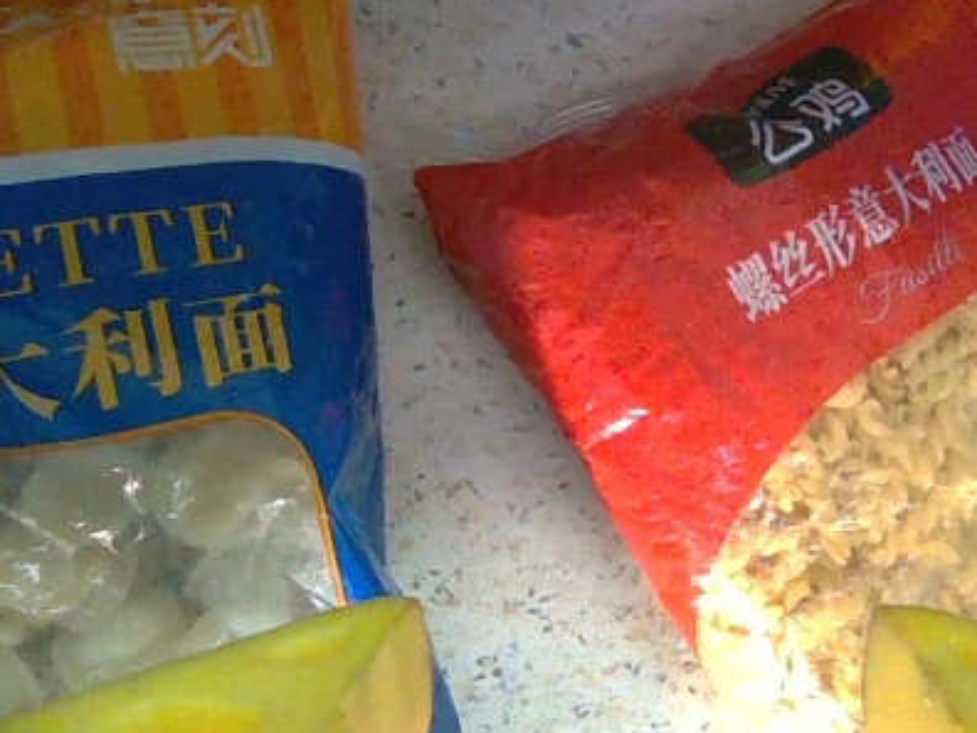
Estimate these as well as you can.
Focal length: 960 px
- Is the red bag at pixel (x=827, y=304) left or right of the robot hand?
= right
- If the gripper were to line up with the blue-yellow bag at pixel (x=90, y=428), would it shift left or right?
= left
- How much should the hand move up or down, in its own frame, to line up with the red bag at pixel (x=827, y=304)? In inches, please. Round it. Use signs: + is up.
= -1
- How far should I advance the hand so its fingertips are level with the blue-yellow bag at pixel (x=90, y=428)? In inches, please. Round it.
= 2
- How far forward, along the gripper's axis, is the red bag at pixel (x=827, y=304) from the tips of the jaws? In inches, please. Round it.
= 5
